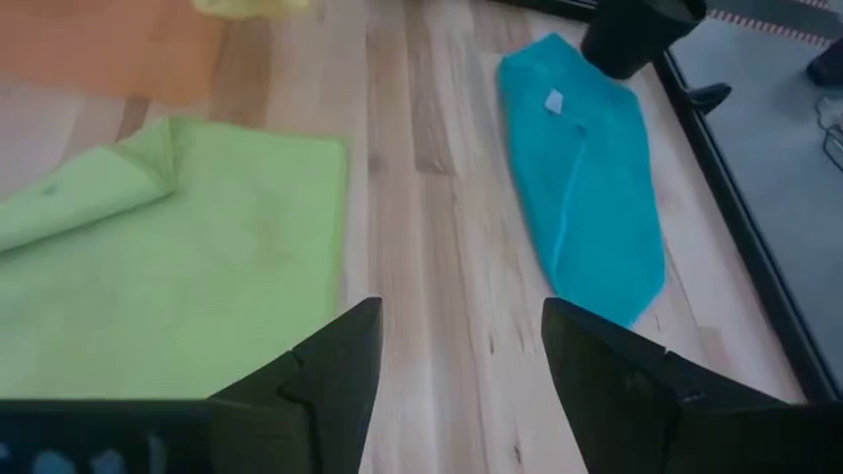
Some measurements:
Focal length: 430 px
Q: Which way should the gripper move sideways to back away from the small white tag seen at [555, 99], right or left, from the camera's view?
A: left
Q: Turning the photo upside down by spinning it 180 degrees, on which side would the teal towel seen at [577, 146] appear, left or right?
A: left
